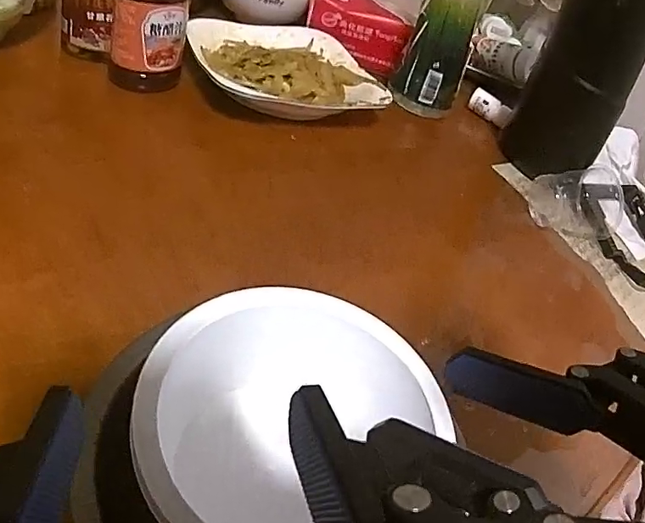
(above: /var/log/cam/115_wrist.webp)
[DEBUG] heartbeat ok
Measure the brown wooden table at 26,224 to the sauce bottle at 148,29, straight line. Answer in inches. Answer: My estimate is 7 inches.
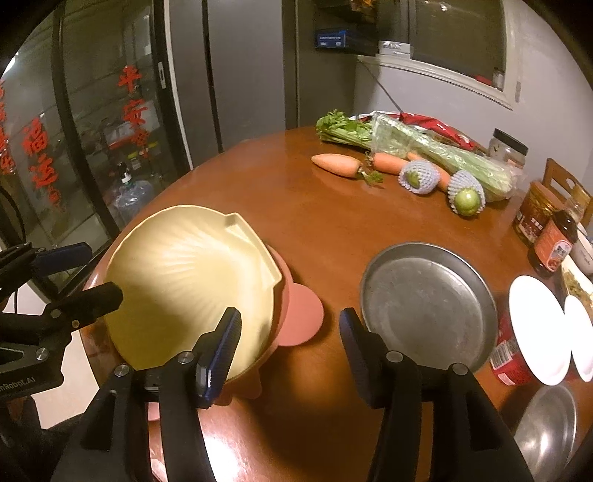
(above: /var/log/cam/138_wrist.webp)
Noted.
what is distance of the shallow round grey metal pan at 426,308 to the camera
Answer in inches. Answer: Somewhere near 7 inches.
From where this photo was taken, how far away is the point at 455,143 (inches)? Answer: It's roughly 13 inches from the lens.
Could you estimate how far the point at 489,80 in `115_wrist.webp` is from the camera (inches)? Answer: Depth: 25 inches.
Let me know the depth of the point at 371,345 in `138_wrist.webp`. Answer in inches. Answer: The camera is 3 inches from the point at 371,345 in `138_wrist.webp`.
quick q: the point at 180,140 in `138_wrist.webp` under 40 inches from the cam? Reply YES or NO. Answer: NO
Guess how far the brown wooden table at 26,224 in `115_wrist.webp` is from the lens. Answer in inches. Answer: Around 10 inches.
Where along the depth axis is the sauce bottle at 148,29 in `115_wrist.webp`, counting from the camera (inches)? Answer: 14 inches.
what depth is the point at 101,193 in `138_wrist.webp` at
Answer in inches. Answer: About 43 inches.
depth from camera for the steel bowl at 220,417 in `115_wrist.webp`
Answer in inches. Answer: 7 inches from the camera.
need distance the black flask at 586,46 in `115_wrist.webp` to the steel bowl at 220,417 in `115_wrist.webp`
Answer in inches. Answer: I get 17 inches.
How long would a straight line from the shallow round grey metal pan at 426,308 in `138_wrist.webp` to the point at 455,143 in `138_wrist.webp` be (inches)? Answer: It comes to 14 inches.
